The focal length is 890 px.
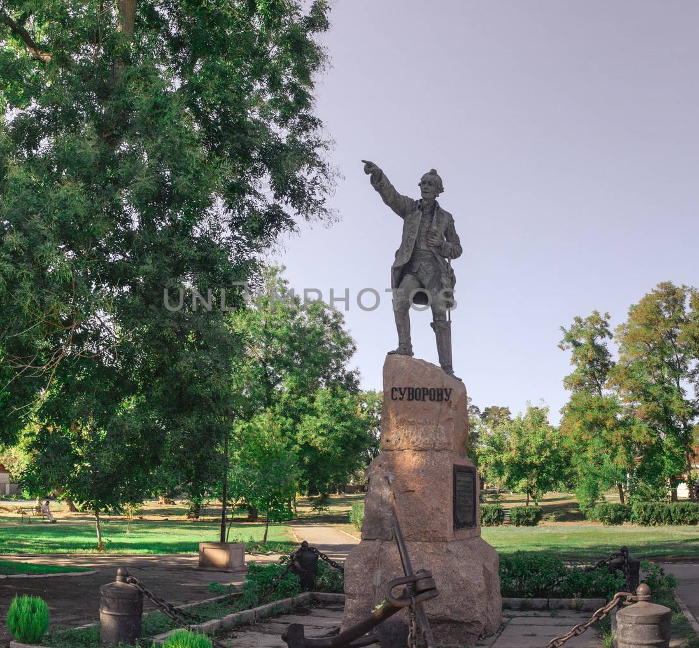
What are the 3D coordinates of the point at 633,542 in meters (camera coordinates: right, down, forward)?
(8.77, 6.74, 28.21)

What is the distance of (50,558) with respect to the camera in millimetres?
22473

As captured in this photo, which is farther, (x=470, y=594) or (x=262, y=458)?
(x=262, y=458)

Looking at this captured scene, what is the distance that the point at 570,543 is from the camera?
27.9 m

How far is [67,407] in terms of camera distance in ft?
44.2

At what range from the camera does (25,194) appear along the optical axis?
1205 cm

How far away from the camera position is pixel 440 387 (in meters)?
10.5

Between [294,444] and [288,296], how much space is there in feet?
30.0

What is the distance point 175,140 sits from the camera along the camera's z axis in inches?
520

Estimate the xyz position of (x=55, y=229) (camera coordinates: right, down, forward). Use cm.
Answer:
(-411, -132, 1223)

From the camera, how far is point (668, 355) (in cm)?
4431

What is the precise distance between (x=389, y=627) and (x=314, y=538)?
2274 cm

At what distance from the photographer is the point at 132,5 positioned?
16384 millimetres

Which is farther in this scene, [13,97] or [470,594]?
[13,97]

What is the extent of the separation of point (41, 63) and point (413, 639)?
12227 millimetres

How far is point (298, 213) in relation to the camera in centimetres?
1886

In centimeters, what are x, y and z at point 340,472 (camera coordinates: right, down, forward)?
(-45, 746, 4512)

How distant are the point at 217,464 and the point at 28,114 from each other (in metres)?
6.57

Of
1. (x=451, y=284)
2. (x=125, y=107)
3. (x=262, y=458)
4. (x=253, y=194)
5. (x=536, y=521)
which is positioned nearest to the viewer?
(x=451, y=284)

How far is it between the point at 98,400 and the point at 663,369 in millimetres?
35735

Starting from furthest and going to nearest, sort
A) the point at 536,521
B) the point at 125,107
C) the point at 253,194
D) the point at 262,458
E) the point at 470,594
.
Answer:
the point at 536,521
the point at 262,458
the point at 253,194
the point at 125,107
the point at 470,594

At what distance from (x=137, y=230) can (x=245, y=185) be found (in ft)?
15.3
